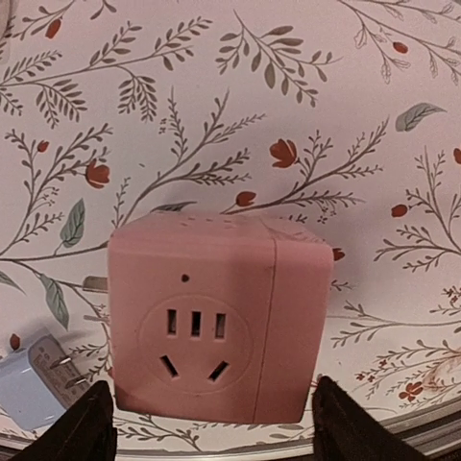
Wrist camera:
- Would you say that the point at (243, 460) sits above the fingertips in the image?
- No.
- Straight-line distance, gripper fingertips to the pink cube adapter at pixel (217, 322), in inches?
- The straight-line distance between the gripper tips and the pink cube adapter at pixel (217, 322) is 1.3 in.
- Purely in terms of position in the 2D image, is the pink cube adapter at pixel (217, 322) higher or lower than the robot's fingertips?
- In the 2D image, the pink cube adapter at pixel (217, 322) appears higher than the robot's fingertips.
